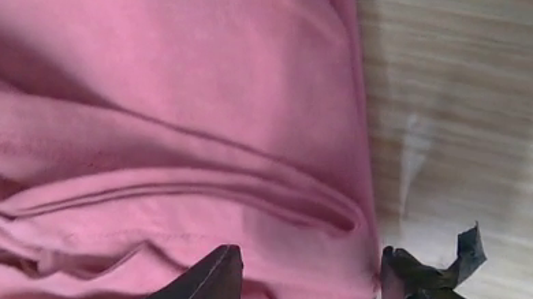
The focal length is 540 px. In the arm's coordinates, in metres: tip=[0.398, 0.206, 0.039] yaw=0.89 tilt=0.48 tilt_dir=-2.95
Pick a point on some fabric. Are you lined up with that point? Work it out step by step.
Fabric: pixel (120, 78)
Spot straight below the gripper: (322, 236)
Error right in the image ~ -0.065 m
Error up in the image ~ 0.039 m
Image right, in the arm's axes = (cos(yaw), sin(yaw)) = (cos(0.89), sin(0.89)) = (0.629, 0.777)
Image up, in the arm's axes = (-sin(yaw), cos(yaw)) = (-0.777, 0.629)
Move = error right * image right + error up * image up = -0.065 * (0.629, 0.777) + 0.039 * (-0.777, 0.629) = (-0.071, -0.026) m
Goal = tip + move = (0.398, 0.206) + (-0.071, -0.026) = (0.327, 0.180) m
Distance to move = sqrt((-0.071)**2 + (-0.026)**2) = 0.076 m
Lined up (within 0.02 m)? 0.076 >= 0.02, so no
